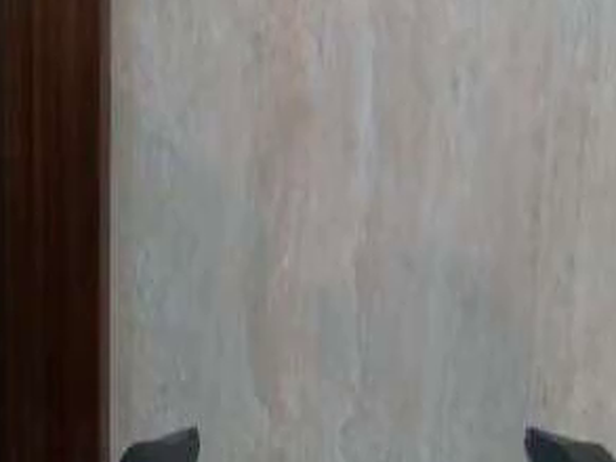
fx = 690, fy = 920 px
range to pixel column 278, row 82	0.37 m.
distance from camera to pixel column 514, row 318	0.38 m.
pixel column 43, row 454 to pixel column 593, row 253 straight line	0.32 m.
